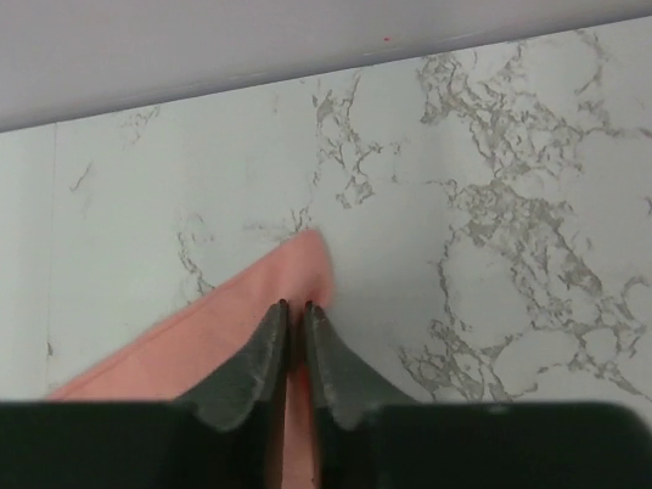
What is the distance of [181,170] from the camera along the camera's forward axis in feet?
0.567

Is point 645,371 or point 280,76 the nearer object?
point 645,371

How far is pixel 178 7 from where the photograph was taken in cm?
16.9

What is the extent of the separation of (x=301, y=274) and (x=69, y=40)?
5.05 inches

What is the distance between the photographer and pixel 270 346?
0.371 ft

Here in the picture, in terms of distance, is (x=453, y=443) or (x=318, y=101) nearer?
(x=453, y=443)

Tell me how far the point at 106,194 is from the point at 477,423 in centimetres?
17.5

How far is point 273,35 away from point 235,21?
0.015 metres

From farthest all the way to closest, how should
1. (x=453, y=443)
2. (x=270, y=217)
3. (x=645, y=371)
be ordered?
(x=270, y=217)
(x=645, y=371)
(x=453, y=443)

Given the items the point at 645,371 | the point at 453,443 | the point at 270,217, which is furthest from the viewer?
the point at 270,217

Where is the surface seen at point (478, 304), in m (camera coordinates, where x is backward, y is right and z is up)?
(-0.144, 0.045, -0.018)

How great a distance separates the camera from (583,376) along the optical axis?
13.5 cm

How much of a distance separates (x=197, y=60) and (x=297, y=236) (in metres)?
0.076

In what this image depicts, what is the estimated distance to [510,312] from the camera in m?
0.142

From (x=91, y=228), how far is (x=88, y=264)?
1.4 cm

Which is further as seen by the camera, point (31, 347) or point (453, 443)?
point (31, 347)

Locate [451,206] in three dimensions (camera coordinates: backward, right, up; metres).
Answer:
(-0.151, 0.039, 0.012)

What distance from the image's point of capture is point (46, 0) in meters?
0.174

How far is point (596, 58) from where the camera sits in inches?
5.85

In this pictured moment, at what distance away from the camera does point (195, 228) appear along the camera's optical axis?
168 mm

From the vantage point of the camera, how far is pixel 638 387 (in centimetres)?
13.2

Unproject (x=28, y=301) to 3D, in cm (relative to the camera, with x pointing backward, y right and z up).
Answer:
(-17.8, -11.6, -2.2)

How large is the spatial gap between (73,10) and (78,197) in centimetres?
7.1
